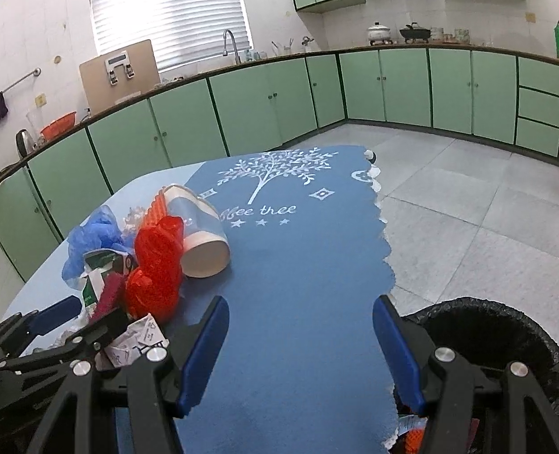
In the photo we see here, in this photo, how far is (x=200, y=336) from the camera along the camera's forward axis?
0.286 feet

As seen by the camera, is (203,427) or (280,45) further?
(280,45)

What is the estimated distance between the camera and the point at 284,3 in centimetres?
218.1

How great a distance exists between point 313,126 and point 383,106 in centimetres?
66.0

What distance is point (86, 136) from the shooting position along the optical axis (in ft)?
4.129

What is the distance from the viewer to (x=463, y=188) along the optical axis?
3.820 ft

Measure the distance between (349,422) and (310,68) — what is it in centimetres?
248.4

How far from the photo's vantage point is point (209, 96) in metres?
1.679

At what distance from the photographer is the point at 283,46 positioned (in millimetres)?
2368

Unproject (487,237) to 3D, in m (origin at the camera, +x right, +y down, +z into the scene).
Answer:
(0.811, 0.038, 0.847)

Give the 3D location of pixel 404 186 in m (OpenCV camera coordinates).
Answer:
(0.648, -0.217, 1.314)

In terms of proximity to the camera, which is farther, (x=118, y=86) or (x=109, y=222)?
(x=118, y=86)

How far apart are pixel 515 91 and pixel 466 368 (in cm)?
211.7

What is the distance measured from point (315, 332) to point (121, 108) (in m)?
1.736

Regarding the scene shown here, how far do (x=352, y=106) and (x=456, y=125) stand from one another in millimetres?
1051

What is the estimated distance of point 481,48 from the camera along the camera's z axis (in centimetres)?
118.8

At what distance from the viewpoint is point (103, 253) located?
0.221 metres

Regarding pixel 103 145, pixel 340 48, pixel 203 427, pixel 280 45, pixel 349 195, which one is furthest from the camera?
pixel 340 48

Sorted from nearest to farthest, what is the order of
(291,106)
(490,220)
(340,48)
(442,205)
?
1. (490,220)
2. (442,205)
3. (291,106)
4. (340,48)

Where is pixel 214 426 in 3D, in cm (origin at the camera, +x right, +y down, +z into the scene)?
(-4.4, 12.5, 13.6)

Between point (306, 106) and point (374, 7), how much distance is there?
142.1 centimetres

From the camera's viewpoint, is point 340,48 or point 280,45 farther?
point 340,48

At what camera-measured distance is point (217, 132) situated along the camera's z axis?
1.817 metres
